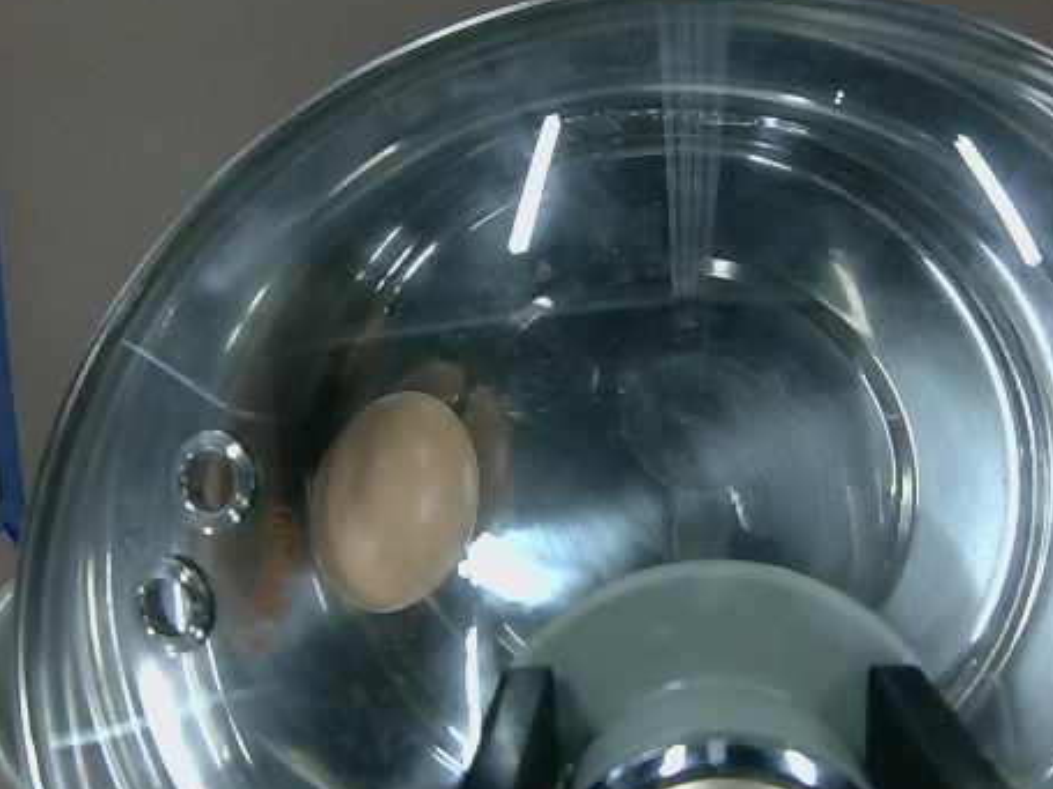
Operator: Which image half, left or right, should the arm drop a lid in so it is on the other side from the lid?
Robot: left
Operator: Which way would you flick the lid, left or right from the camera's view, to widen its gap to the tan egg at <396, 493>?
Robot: right
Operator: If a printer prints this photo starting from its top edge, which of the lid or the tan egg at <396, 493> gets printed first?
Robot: the lid
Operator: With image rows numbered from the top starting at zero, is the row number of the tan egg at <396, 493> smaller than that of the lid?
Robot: no
